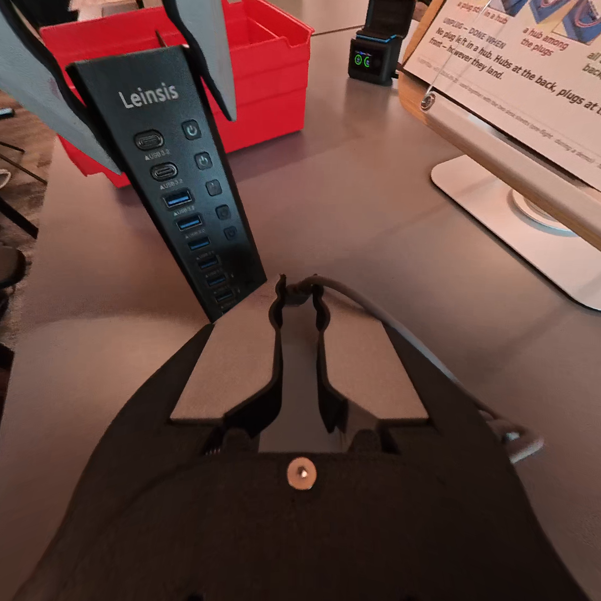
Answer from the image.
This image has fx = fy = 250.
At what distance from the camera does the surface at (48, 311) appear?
The surface at (48, 311) sits 23.3 cm from the camera.
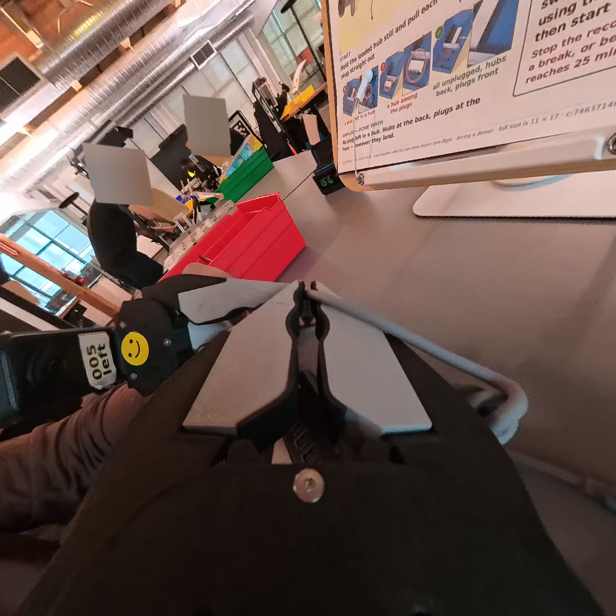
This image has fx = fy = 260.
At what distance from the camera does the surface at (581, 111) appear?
The surface at (581, 111) sits 14.0 cm from the camera.
